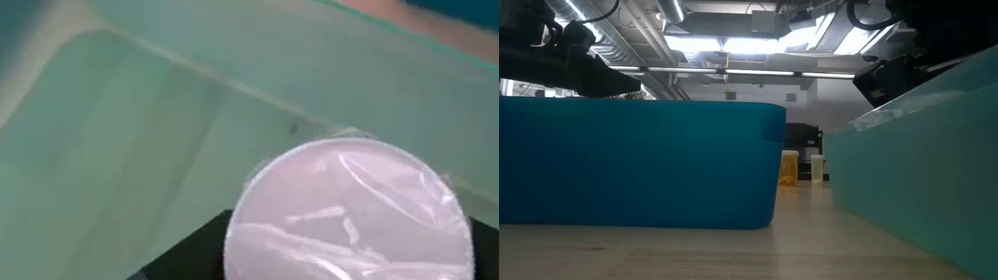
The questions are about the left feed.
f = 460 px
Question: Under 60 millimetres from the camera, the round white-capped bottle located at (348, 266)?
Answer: No.

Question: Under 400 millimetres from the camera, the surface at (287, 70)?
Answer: Yes.

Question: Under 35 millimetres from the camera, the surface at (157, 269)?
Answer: No.

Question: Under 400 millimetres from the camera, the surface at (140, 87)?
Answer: Yes.

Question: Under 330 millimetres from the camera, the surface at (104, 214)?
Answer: Yes.

